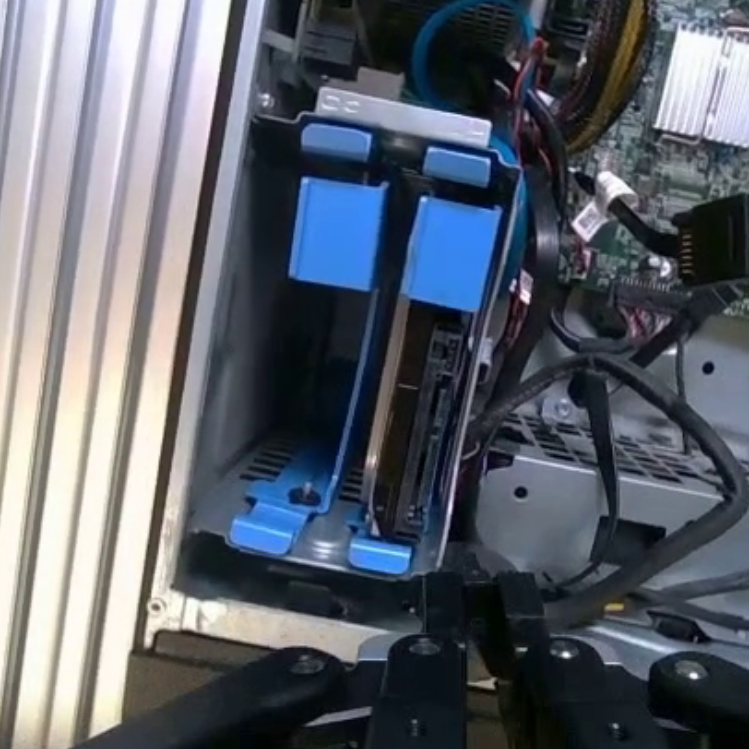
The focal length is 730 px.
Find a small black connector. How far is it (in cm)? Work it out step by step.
Pixel: (722, 233)
Opposite edges: (718, 199), (726, 282)
Apparent size = √((726 − 718)² + (282 − 199)²) = 83 px
Real size ≈ 1.4 cm
Depth = focal length × real size / apparent size = 730 × 1.4 / 83 = 12.3 cm
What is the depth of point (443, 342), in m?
0.194
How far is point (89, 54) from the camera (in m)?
0.327
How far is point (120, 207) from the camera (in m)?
0.337
